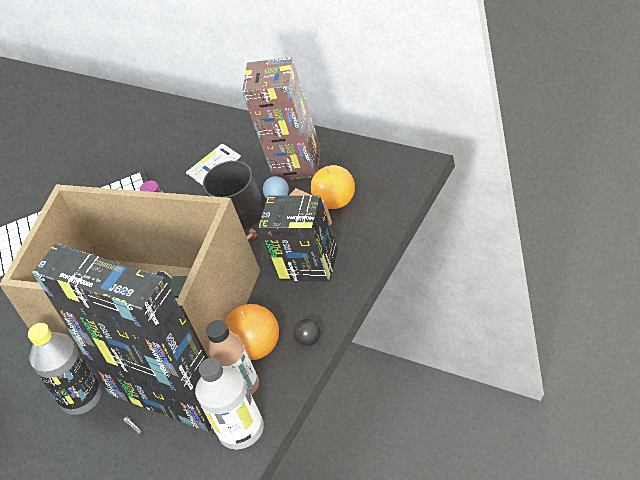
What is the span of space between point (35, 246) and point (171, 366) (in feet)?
1.175

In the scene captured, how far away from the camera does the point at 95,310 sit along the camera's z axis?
158.3 cm

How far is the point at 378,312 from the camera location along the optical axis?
2772mm

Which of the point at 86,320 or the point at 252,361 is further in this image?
the point at 252,361

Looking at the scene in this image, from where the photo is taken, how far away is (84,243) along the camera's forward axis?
1.950 metres

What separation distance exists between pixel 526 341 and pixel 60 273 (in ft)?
4.149

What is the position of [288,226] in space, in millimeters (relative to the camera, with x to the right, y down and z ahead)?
(-46, -20, 1770)

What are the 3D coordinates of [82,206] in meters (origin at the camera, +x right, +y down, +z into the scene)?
(-0.371, -0.052, 1.886)

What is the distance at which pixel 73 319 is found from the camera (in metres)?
1.645

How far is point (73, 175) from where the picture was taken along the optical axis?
214.6 centimetres

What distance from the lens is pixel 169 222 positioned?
1849 millimetres

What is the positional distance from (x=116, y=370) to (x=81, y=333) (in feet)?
0.266

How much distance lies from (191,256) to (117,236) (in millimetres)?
125

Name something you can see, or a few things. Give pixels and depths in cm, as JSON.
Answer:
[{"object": "mug", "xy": [233, 182], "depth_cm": 199.4}, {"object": "bottle", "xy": [228, 405], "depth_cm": 161.2}]

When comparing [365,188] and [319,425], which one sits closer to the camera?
[365,188]

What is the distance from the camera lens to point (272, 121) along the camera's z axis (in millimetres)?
1916

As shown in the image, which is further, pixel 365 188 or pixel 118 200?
pixel 365 188

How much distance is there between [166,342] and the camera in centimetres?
157.0
